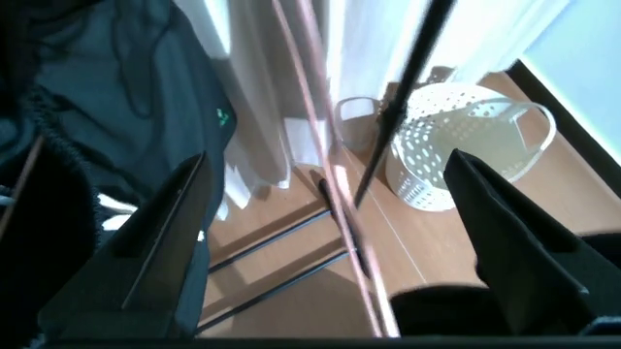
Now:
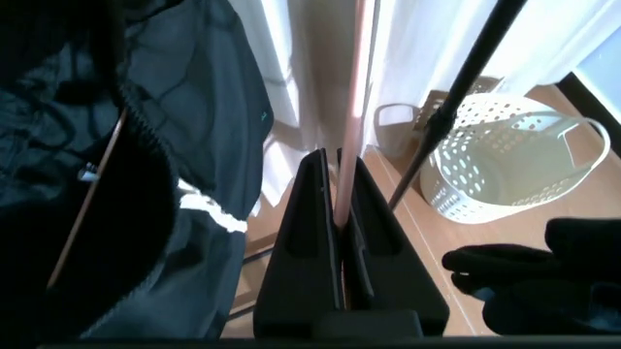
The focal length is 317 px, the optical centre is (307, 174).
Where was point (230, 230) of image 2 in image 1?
hidden
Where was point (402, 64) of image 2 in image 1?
[359, 58]
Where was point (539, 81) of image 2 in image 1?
[491, 69]
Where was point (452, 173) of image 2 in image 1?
[416, 162]
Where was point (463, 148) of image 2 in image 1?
[425, 138]
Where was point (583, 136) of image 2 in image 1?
[532, 120]
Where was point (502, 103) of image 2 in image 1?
[457, 92]
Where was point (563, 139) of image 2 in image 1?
[514, 123]
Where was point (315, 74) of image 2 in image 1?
[272, 71]
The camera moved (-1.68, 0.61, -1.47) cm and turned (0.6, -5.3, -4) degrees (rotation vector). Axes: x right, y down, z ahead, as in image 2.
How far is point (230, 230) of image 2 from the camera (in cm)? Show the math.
Match in image 1: hidden, so can't triangulate
Depth ≈ 41.8 cm
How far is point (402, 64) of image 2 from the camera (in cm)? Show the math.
Match in image 1: (359, 58)
Lens distortion: small
Without the rotation = (359, 58) rotated by (-0.6, 5.3, 4) degrees = (397, 64)
Disparity in x = 397 - 402 = -5 px, too small to triangulate
Depth ≈ 82.3 cm
